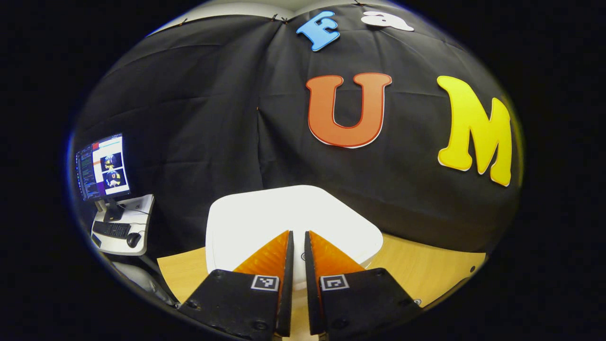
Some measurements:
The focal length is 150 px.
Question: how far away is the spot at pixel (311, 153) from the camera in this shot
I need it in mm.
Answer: 532

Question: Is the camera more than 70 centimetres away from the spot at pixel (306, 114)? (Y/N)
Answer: N

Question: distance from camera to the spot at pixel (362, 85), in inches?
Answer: 14.3

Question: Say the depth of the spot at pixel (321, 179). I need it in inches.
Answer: 21.1

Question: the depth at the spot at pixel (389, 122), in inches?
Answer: 13.6

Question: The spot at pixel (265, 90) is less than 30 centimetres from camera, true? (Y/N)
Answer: N

